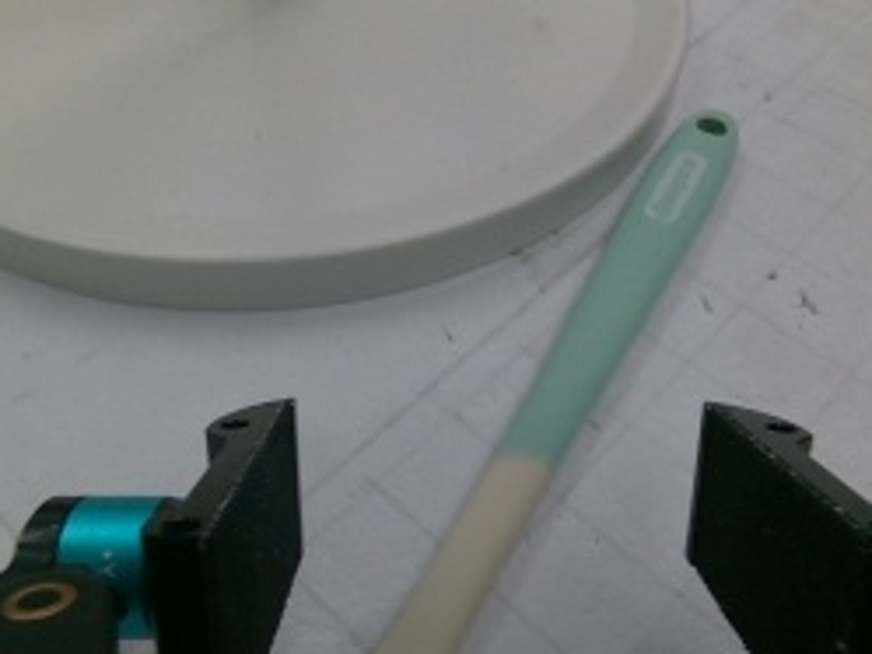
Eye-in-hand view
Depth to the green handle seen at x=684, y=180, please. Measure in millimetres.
163 mm
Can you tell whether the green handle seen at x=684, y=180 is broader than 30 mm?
no
